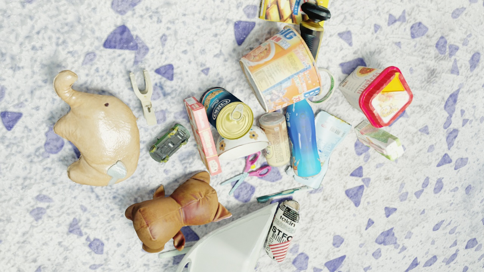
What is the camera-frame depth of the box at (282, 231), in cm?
91.6
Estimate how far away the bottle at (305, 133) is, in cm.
79.0
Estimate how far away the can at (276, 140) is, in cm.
78.7
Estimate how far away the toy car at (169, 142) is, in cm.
70.6
